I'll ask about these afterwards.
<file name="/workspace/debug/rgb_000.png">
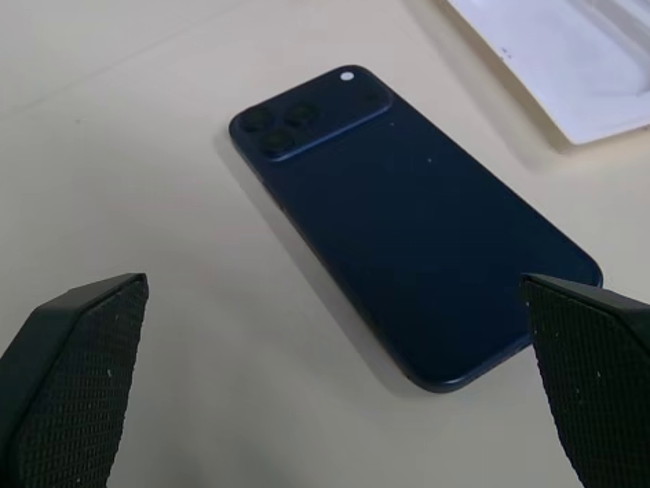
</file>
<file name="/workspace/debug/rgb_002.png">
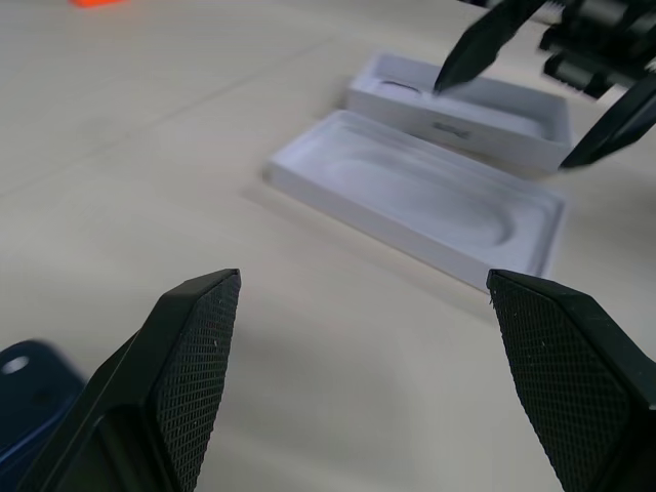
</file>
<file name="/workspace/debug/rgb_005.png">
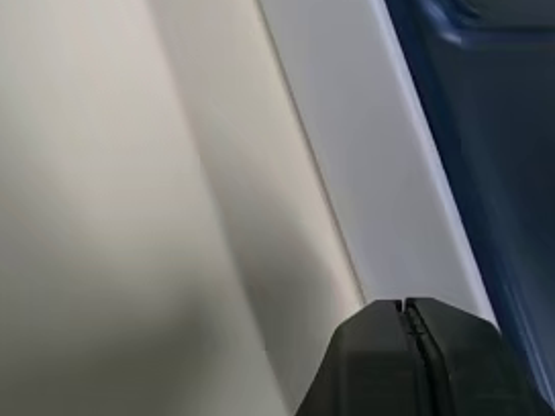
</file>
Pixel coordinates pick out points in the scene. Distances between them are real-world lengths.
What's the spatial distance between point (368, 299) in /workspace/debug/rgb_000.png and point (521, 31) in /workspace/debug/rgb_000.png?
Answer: Close to 16.7 cm.
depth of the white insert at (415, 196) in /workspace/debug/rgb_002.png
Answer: About 26.4 cm.
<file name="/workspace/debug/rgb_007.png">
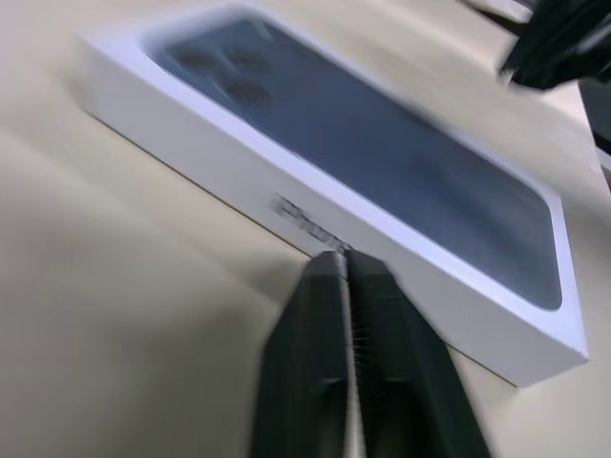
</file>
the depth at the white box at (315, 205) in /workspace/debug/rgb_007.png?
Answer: 10.8 cm.
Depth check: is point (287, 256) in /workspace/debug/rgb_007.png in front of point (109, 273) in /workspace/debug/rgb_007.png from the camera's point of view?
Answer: no
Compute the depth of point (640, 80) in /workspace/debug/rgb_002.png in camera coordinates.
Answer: I'd estimate 18.2 cm.
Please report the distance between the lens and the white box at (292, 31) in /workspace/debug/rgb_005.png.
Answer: Its depth is about 12.2 cm.
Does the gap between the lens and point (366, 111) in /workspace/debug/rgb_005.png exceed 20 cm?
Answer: no
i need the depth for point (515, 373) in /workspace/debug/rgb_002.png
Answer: Looks like 8.7 cm.
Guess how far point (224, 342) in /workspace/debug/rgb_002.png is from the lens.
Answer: It's 8.8 cm away.
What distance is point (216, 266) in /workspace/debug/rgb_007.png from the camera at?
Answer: The depth is 10.7 cm.
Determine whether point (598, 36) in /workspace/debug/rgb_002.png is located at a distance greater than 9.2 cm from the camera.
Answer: yes
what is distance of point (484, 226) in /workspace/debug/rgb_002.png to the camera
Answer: It's roughly 25.3 cm from the lens.
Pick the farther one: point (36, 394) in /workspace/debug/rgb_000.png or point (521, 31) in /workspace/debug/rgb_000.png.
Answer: My answer is point (521, 31) in /workspace/debug/rgb_000.png.
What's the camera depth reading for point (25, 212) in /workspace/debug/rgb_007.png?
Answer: Maybe 9.6 cm.
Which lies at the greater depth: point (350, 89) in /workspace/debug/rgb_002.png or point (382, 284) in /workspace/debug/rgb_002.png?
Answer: Farther: point (350, 89) in /workspace/debug/rgb_002.png
